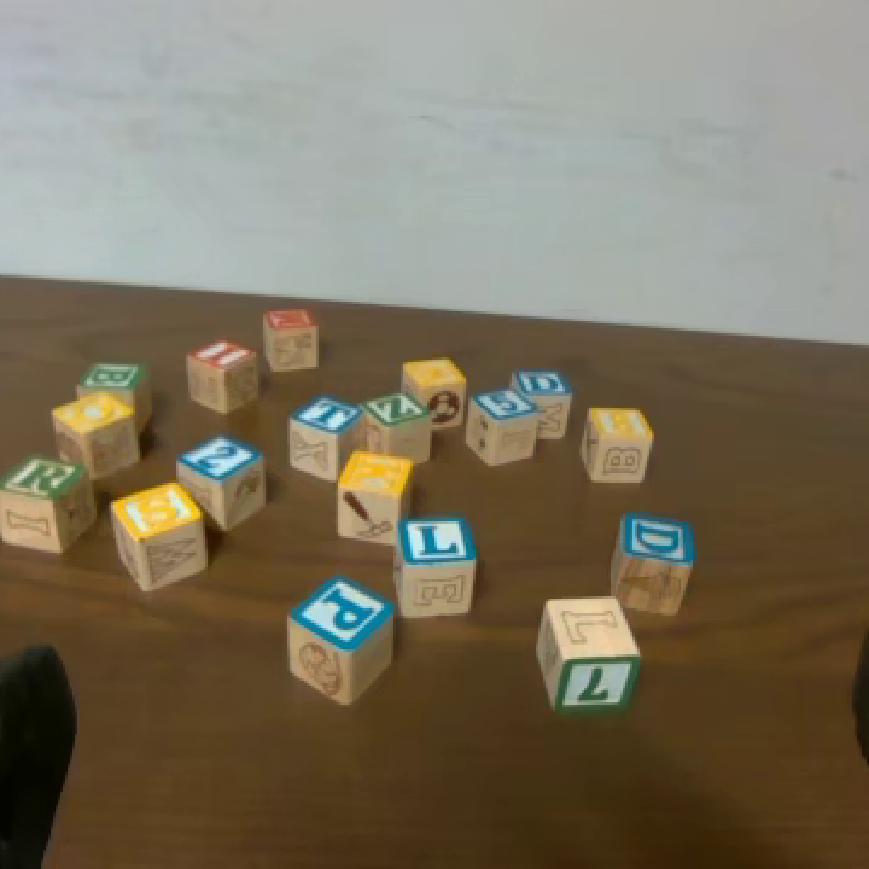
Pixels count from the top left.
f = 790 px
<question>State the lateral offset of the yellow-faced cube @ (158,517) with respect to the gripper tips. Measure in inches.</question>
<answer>To line the gripper up with the yellow-faced cube @ (158,517), it needs to move 5.0 in to the left.</answer>
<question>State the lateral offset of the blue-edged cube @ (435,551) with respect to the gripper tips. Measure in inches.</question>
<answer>To line the gripper up with the blue-edged cube @ (435,551), it needs to move 0.4 in to the left.</answer>
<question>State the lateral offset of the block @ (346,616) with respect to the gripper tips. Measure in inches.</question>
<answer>To line the gripper up with the block @ (346,616), it needs to move 1.7 in to the left.</answer>
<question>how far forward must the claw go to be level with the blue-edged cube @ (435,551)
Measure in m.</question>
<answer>Looking down the gripper's axis, the fingertips are behind the blue-edged cube @ (435,551) by 0.201 m.</answer>
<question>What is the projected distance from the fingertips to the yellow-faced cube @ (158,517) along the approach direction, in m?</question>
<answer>The forward offset of the yellow-faced cube @ (158,517) from the gripper's fingertips along the tool axis is 0.212 m.</answer>
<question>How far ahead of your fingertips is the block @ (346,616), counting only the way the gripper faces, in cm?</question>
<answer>Along where the gripper points, the separation between its tips and the block @ (346,616) is 16.0 cm.</answer>
